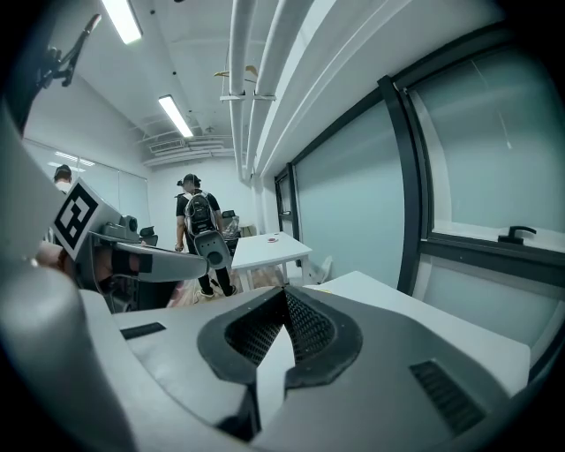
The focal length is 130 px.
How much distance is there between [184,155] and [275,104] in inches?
124.92

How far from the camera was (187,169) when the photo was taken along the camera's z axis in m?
3.103

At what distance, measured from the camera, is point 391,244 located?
27.59 inches

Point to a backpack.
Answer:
(199, 221)

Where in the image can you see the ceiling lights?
(176,116)

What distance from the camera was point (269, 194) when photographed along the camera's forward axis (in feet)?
9.438

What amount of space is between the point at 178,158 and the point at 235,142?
2658mm

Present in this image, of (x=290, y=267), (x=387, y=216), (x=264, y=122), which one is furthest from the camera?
(x=290, y=267)

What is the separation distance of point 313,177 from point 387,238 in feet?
3.471

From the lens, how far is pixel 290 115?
1083 millimetres

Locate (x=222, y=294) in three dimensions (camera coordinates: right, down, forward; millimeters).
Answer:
(-878, 1015, 1689)

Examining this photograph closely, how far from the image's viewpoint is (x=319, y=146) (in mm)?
1274

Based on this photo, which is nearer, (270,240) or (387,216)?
(387,216)

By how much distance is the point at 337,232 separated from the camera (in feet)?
4.057

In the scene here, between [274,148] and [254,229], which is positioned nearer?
[274,148]

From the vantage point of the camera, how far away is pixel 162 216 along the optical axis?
9.712 ft

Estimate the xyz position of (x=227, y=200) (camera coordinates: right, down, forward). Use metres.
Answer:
(-1.549, -0.630, 3.454)

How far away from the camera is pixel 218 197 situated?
11.101 feet

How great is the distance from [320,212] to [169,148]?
3870mm
